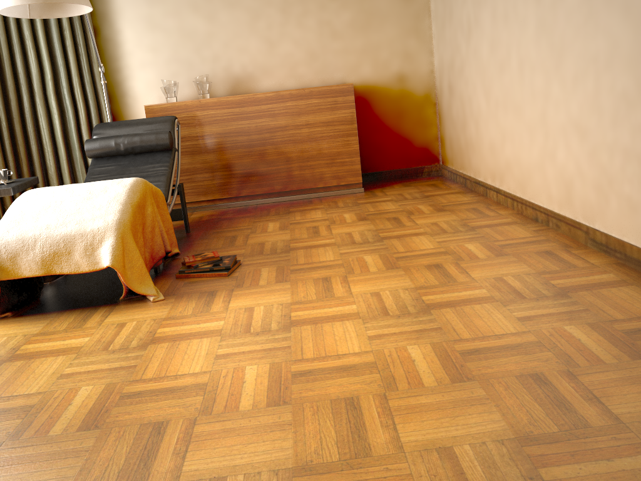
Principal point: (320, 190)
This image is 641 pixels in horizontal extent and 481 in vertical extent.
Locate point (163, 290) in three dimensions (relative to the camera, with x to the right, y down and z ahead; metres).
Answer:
(-0.74, 0.47, 2.62)

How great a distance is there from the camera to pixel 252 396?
159 cm

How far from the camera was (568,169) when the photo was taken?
2.72 m

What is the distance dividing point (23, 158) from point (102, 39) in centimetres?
123

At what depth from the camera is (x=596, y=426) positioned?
50.8 inches

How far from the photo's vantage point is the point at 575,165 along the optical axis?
2.64 meters

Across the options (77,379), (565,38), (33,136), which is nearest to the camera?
(77,379)

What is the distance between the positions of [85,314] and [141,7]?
3112 millimetres

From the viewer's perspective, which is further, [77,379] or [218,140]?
[218,140]

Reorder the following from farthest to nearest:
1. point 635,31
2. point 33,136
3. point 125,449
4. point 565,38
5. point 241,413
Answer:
point 33,136 → point 565,38 → point 635,31 → point 241,413 → point 125,449

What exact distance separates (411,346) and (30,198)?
198 cm

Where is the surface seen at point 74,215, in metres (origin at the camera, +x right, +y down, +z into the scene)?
(-1.12, 0.11, 2.52)

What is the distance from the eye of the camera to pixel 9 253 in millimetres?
2395

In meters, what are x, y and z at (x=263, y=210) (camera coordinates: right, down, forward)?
(-0.45, 0.15, 4.30)

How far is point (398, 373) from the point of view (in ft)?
5.34

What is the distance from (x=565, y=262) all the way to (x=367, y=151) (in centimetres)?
273

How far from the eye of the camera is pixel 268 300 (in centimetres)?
234

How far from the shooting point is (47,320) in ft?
7.82

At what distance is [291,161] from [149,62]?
1.52 meters

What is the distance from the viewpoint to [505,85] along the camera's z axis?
3.37 metres

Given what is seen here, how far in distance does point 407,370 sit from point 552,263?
1.11 metres

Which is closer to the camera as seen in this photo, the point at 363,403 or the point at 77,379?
the point at 363,403

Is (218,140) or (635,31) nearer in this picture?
(635,31)
